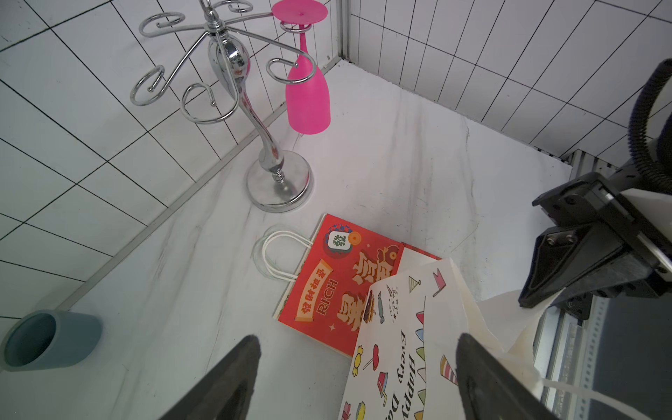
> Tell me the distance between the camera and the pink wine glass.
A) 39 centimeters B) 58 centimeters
A) 39 centimeters
